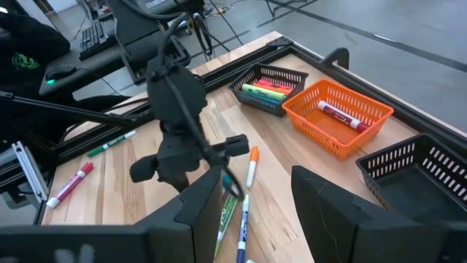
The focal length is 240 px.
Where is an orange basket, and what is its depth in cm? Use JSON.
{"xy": [341, 145], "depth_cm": 36.0}
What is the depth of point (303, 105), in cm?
48.0
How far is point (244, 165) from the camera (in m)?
0.452
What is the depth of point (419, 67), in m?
1.728
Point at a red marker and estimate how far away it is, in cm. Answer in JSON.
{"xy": [86, 168], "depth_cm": 56.2}
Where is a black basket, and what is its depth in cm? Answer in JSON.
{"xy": [286, 77], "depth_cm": 55.1}
